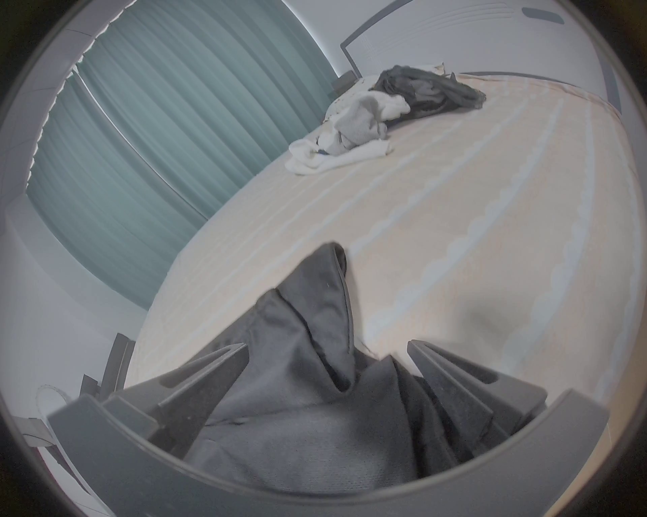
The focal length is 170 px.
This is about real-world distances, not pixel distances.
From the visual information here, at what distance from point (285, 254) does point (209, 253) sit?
1.440ft

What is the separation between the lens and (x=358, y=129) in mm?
273

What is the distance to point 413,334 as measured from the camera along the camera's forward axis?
4.15 inches

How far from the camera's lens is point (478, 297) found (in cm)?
9.2

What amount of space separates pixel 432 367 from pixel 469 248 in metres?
0.099

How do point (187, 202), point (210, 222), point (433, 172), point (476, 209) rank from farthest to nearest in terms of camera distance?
point (187, 202)
point (210, 222)
point (433, 172)
point (476, 209)

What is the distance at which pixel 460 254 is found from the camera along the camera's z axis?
0.115 m

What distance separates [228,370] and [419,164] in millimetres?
290

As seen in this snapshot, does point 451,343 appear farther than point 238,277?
No

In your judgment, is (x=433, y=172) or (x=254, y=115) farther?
(x=254, y=115)

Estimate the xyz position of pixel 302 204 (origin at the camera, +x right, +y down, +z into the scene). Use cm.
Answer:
(-3.9, -10.1, 31.7)

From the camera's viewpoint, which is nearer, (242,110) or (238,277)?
(238,277)

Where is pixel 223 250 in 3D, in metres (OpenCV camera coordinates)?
(-0.279, -0.024, 0.446)

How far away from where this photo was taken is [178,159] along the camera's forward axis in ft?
3.421

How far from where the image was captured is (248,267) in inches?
11.45

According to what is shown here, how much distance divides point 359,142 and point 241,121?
1.382 meters

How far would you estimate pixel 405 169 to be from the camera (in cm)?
21.5

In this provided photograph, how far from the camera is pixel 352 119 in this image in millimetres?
269

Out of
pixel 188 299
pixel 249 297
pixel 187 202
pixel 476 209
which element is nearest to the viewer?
pixel 476 209

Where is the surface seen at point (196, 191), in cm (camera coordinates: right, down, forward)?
(-109.0, -57.9, 124.6)

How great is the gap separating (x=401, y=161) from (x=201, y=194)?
1.625m

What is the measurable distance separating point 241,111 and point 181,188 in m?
0.809

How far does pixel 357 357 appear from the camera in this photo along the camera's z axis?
11.3 cm
